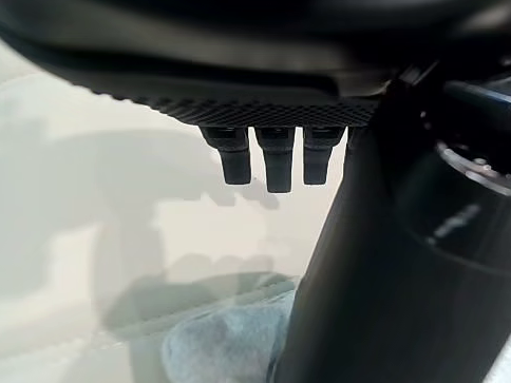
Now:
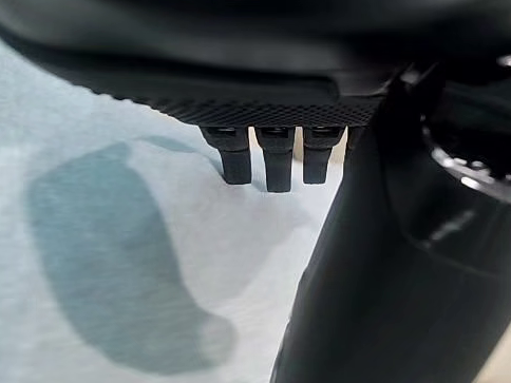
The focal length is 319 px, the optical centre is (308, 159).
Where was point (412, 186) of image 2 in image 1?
on the gripper
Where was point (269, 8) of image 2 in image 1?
on the gripper
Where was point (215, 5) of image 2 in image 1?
on the gripper
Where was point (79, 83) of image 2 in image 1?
on the gripper
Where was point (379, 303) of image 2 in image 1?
on the gripper
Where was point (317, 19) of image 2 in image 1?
on the gripper
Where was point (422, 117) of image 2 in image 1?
on the gripper
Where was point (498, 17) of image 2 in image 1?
on the gripper
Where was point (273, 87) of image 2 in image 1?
on the gripper
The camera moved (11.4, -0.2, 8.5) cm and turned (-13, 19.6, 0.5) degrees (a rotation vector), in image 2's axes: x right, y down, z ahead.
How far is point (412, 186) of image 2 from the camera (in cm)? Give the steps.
Same point in image 1: it moves with the camera, so can't triangulate
Estimated depth ≈ 6.2 cm
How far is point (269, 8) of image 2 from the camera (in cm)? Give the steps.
Same point in image 1: it moves with the camera, so can't triangulate
Estimated depth ≈ 5.0 cm
